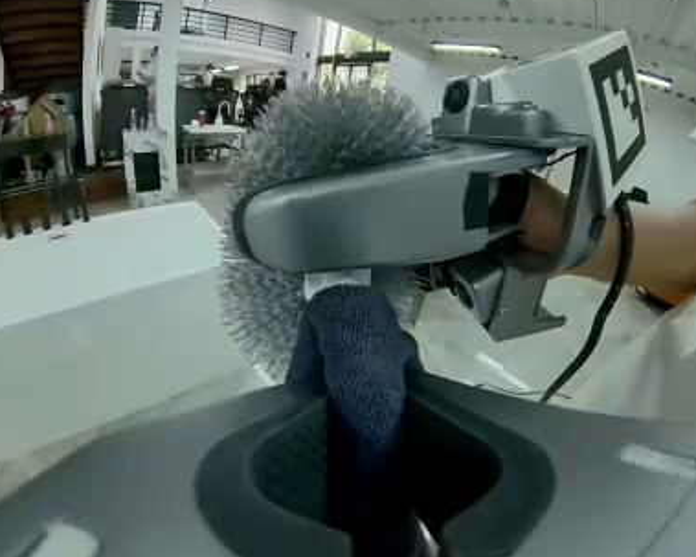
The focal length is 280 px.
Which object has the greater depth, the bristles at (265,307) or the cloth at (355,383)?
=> The bristles.
